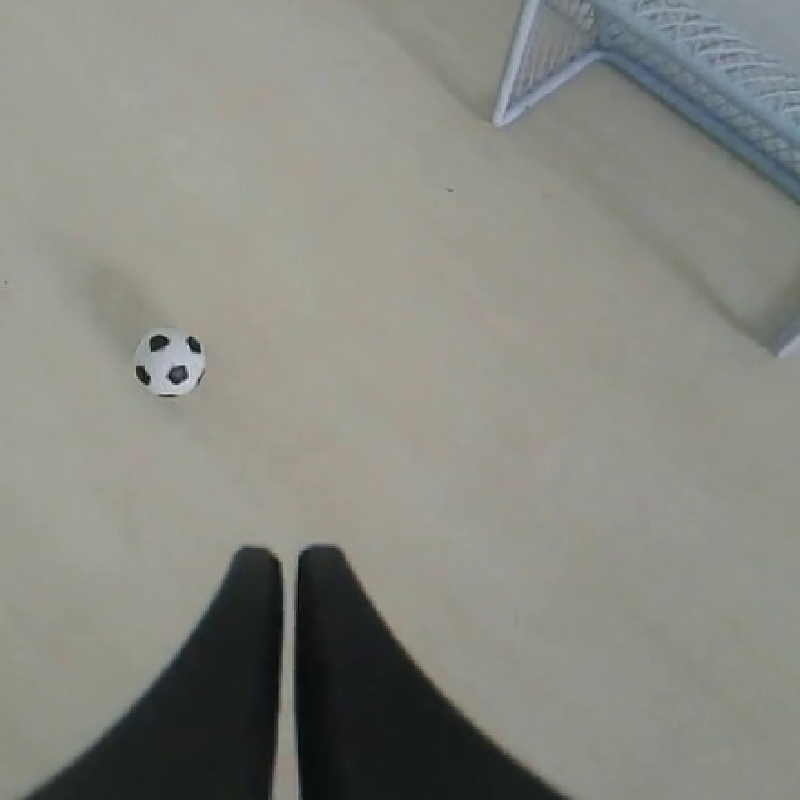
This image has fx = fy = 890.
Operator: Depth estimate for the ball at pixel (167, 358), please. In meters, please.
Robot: 0.424 m
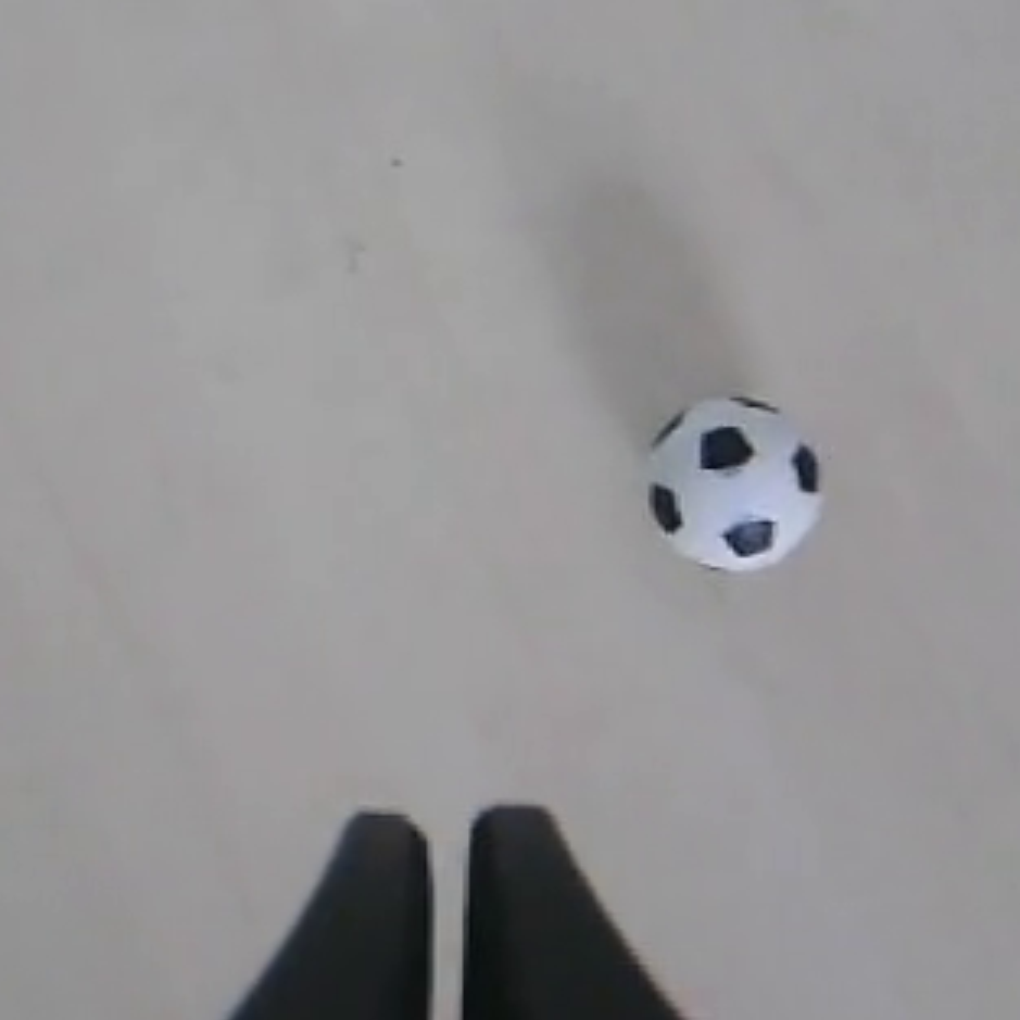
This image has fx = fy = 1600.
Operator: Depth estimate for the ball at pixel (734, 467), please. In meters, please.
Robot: 0.308 m
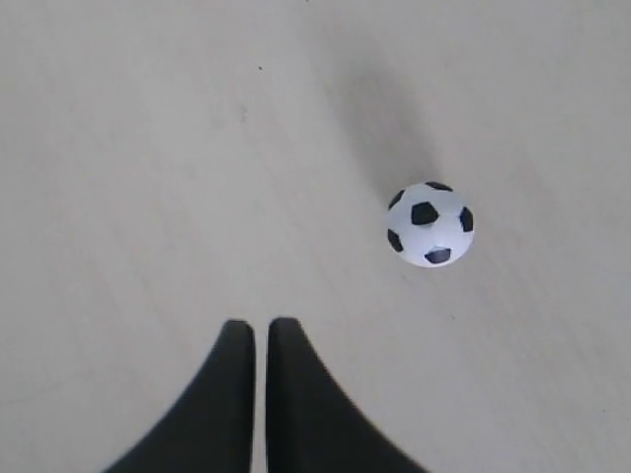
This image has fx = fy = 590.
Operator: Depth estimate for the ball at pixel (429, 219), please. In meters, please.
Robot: 0.225 m
